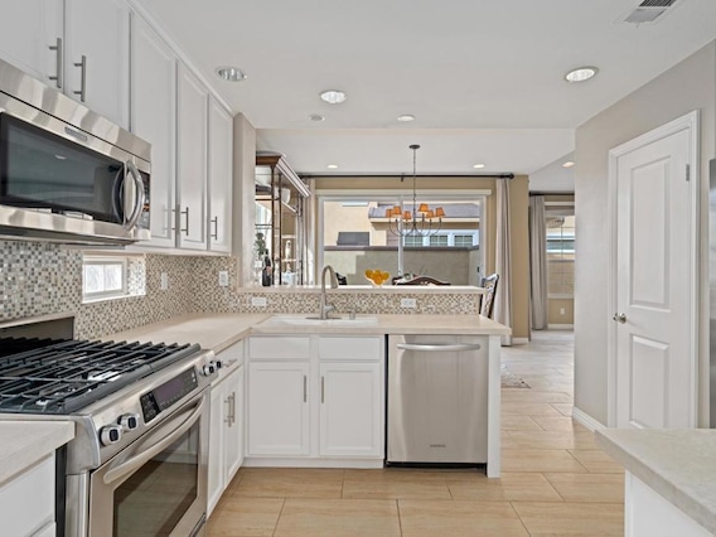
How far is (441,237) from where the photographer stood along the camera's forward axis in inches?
316

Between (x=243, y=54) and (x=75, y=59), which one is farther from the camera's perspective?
(x=243, y=54)

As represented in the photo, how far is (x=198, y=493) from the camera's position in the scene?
1849 millimetres

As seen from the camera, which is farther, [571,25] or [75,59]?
[571,25]

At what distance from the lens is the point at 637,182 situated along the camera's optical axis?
3.08 metres

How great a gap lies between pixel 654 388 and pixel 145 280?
311cm

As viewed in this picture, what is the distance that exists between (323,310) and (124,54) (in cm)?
186

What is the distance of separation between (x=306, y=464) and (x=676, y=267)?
7.99 feet

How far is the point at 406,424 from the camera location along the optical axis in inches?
112

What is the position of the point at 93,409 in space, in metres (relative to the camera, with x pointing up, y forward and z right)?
(-0.34, 1.15, -0.64)

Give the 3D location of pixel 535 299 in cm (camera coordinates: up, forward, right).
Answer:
(-58, 898, 335)

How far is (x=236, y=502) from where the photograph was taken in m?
2.47

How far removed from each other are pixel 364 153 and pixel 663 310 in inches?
155

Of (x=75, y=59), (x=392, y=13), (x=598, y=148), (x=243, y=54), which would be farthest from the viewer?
(x=598, y=148)

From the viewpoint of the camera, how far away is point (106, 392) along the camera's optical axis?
125 cm

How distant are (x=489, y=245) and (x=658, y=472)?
6.93 metres

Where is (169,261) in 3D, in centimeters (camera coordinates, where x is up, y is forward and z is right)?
(5, 309, -123)

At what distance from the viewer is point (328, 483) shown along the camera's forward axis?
8.84ft

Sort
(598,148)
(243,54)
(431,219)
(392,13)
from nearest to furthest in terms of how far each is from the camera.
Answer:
(392,13) → (243,54) → (598,148) → (431,219)

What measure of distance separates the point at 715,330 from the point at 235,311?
9.46 ft

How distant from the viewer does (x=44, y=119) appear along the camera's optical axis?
1286 millimetres

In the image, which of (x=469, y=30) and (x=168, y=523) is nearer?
(x=168, y=523)

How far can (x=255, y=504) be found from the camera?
2.45 metres
